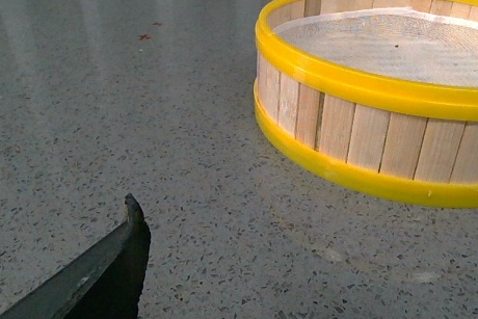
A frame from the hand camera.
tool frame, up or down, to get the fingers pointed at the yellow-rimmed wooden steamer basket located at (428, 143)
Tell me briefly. Shift down.
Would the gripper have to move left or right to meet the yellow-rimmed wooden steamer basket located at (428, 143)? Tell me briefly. My answer: right.
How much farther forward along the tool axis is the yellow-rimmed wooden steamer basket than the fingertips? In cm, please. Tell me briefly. Something like 9.5 centimetres.
